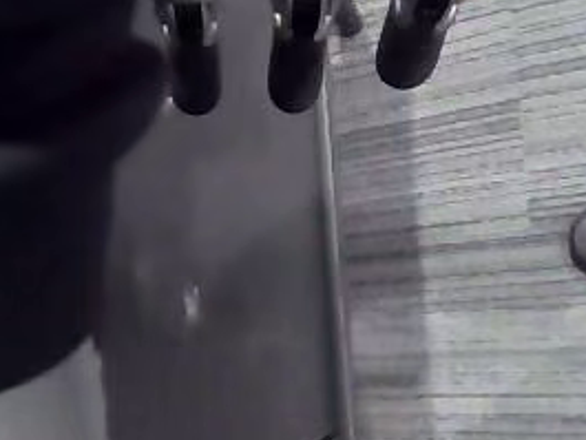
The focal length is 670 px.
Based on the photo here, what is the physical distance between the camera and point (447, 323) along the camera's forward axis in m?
0.63

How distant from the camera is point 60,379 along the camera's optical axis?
0.202 ft

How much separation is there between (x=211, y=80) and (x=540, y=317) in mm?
508

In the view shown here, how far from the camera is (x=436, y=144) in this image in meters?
0.65

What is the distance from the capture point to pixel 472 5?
25.54 inches

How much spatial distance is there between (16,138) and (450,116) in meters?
0.63

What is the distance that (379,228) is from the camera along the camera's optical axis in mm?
660

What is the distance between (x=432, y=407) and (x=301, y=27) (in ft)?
1.73

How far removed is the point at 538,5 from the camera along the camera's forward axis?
24.79 inches

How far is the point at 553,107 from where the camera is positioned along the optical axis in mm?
617

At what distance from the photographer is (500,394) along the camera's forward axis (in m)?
0.61

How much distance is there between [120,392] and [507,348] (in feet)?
1.57

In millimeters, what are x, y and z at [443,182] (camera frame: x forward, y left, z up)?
(643, -135, 33)

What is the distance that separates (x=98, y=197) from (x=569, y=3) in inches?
25.19

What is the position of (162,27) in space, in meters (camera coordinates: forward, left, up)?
(0.151, 0.029, 0.043)

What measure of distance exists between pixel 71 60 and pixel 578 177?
0.61 meters

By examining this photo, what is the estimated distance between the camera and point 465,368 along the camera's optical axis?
61.9 cm

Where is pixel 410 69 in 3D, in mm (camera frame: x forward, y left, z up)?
(184, -30, 39)
